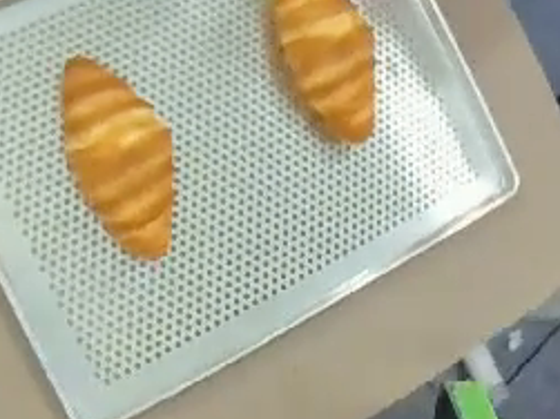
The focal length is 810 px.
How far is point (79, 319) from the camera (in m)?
0.550
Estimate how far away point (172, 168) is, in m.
0.580
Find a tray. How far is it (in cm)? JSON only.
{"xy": [288, 217], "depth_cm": 59.7}
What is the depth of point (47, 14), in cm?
57.0
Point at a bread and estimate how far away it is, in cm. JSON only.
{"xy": [114, 137], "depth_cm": 52.6}
